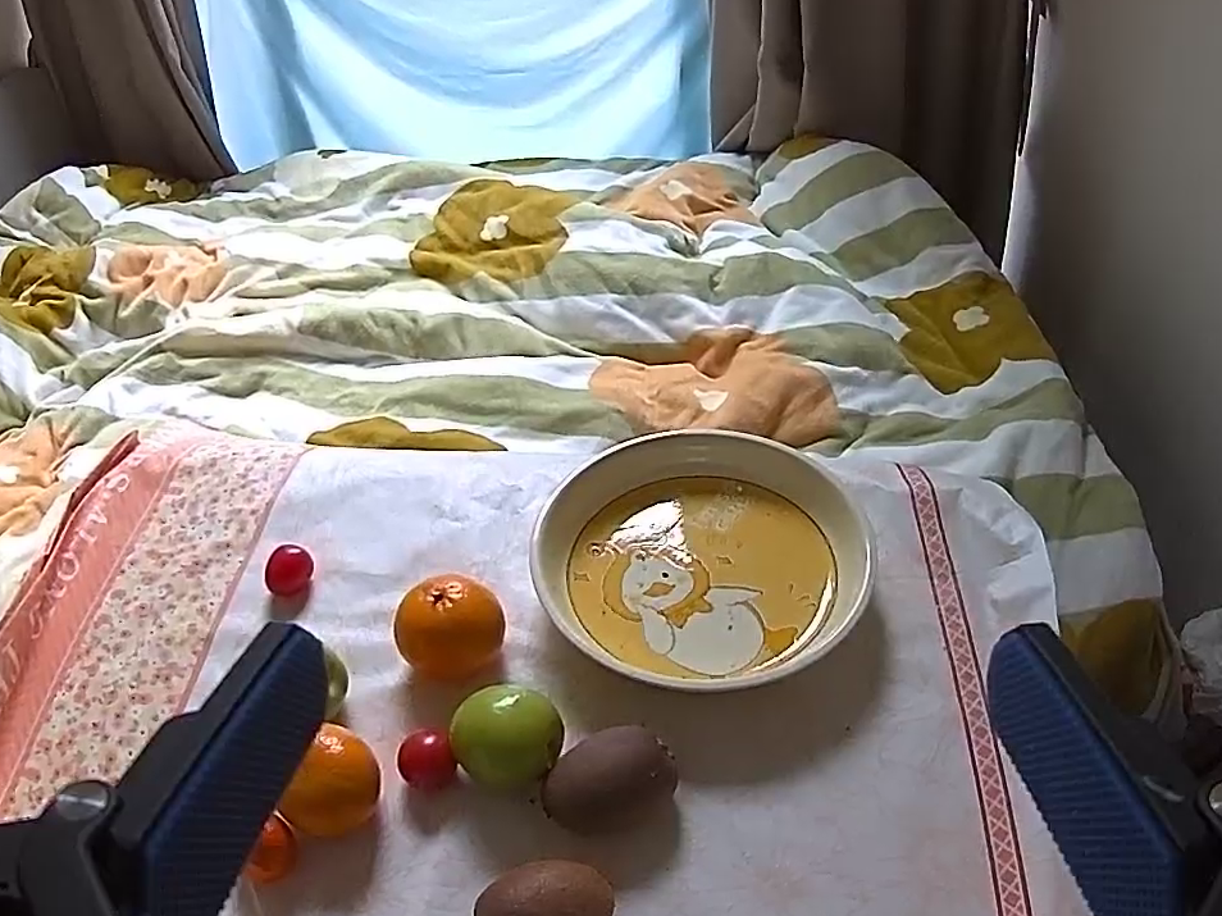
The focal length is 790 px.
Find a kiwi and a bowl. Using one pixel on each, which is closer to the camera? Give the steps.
Kiwi: pixel (541, 912), depth ≈ 27.5 cm
Bowl: pixel (698, 560), depth ≈ 47.3 cm
Compare the depths: 27.5 < 47.3
Closer: kiwi
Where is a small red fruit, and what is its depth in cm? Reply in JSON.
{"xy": [428, 762], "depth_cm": 34.9}
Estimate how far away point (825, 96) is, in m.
1.25
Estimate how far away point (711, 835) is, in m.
0.34
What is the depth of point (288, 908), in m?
0.30
